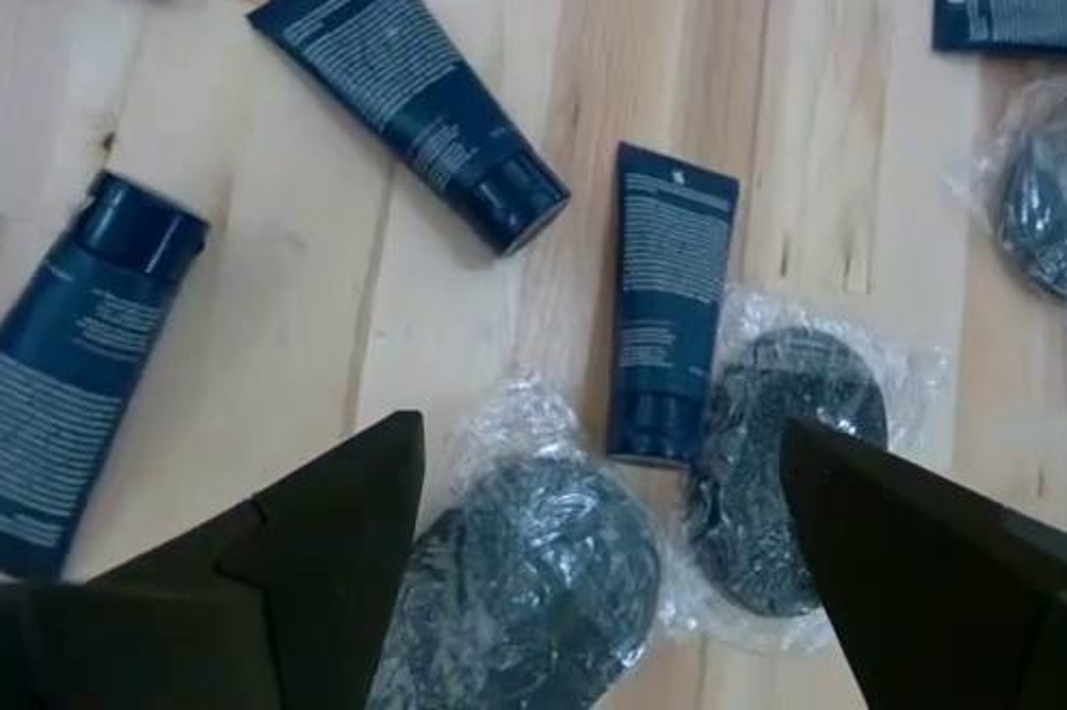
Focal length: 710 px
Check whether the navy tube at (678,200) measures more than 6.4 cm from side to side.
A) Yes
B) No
B
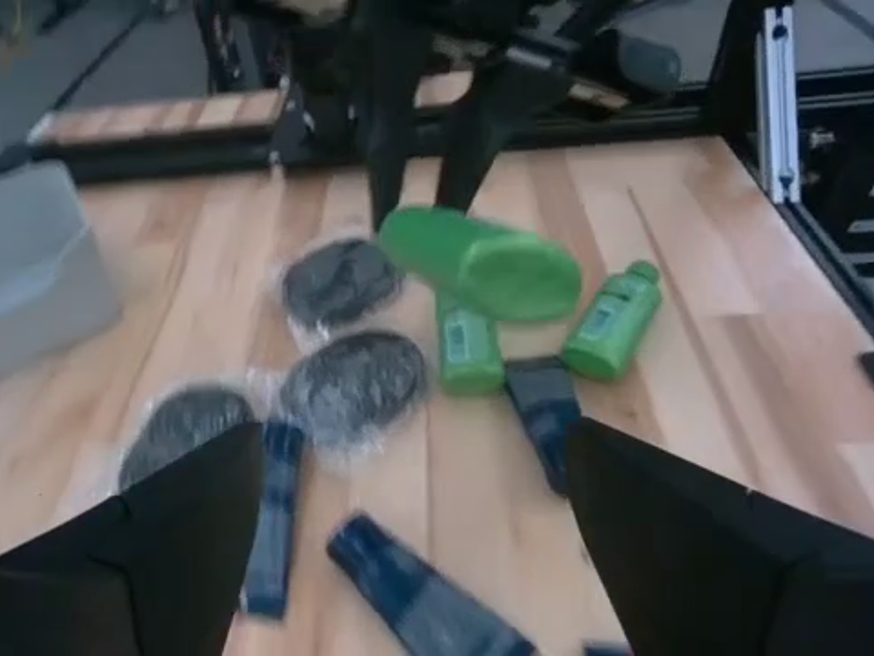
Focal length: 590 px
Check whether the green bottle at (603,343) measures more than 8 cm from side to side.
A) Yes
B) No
B
